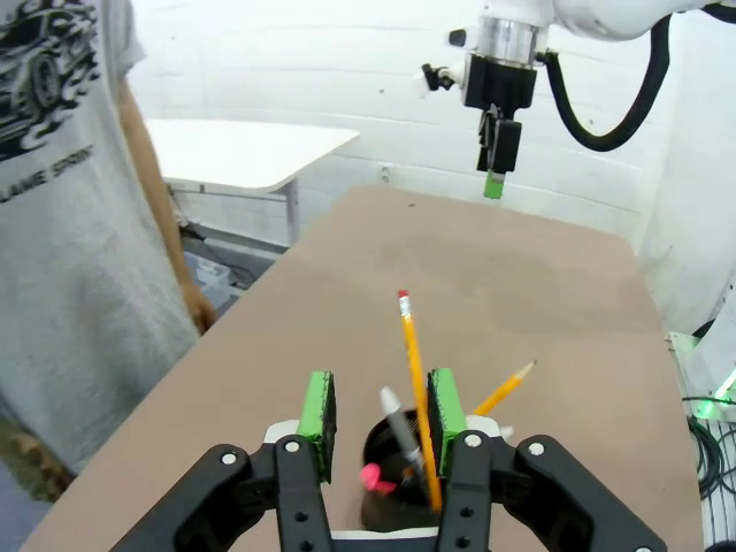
[INFO] camera-nearest of pixel 530,135 and pixel 104,414: pixel 104,414
[INFO] farther from camera (pixel 130,370 vs pixel 597,254): pixel 597,254
[INFO] pixel 292,523 camera distance (m): 0.075
